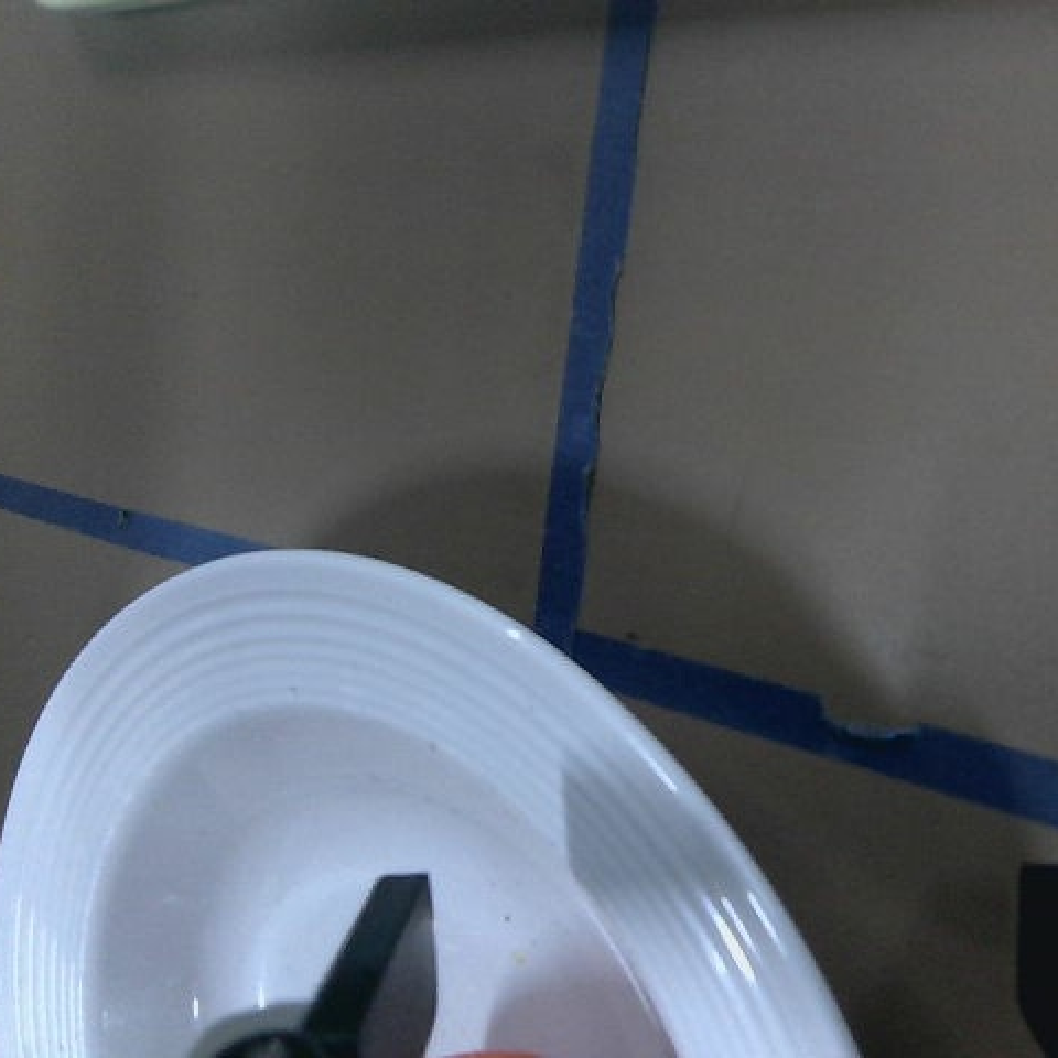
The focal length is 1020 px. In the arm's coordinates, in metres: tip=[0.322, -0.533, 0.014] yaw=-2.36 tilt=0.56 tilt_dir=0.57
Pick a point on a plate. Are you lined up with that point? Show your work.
Plate: pixel (289, 728)
Where the gripper would land: (721, 905)
Offset right in the picture ≈ -0.086 m
Offset up in the picture ≈ 0.023 m
Picture right, in the arm's axes = (cos(yaw), sin(yaw)) = (cos(-2.36), sin(-2.36)) = (-0.710, -0.704)
Picture up, in the arm's axes = (-sin(yaw), cos(yaw)) = (0.704, -0.710)
Move = offset right × picture right + offset up × picture up = -0.086 × (-0.710, -0.704) + 0.023 × (0.704, -0.710) = (0.077, 0.044) m
New position = tip + move = (0.322, -0.533) + (0.077, 0.044) = (0.399, -0.489) m
Distance to move = √(0.077² + 0.044²) = 0.089 m
Lined up (within 0.02 m)? 0.089 ≥ 0.02, so no
